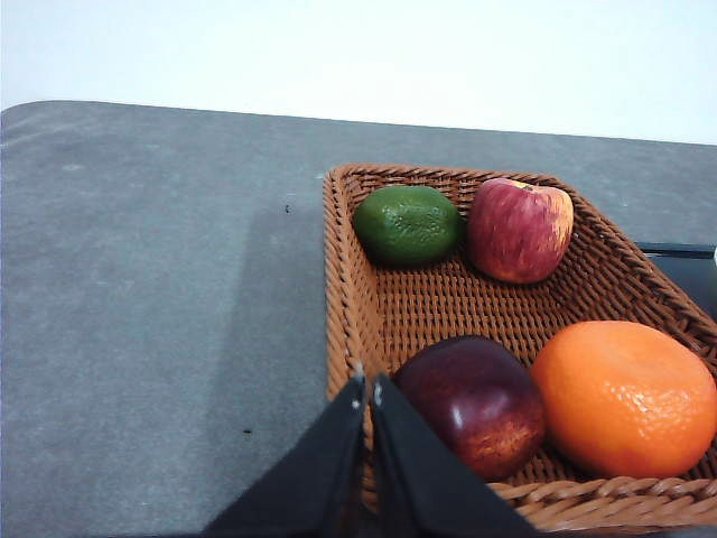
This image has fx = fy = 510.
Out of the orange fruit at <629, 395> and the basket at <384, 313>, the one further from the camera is the basket.
